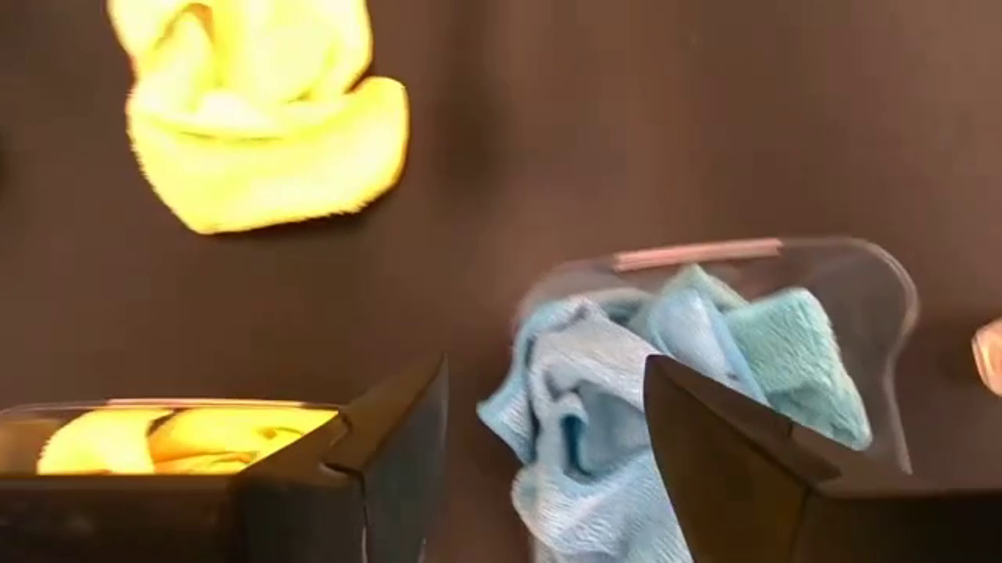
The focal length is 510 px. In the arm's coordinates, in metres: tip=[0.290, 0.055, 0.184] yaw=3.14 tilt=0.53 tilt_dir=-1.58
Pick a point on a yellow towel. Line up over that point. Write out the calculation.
Yellow towel: at (270, 147)
Going straight down, the gripper lands at: (520, 371)
Error right in the picture ≈ -0.138 m
Error up in the picture ≈ 0.120 m
Picture right, in the arm's axes = (cos(yaw), sin(yaw)) = (cos(3.14), sin(3.14)) = (-1.000, 0.002)
Picture up, in the arm's axes = (-sin(yaw), cos(yaw)) = (-0.002, -1.000)
Move = error right × picture right + error up × picture up = -0.138 × (-1.000, 0.002) + 0.120 × (-0.002, -1.000) = (0.138, -0.120) m
New position = tip + move = (0.290, 0.055) + (0.138, -0.120) = (0.428, -0.065) m
Length of the move = √(0.138² + (-0.120)²) = 0.183 m
Already lined up (within 0.02 m)? 0.183 ≥ 0.02, so no
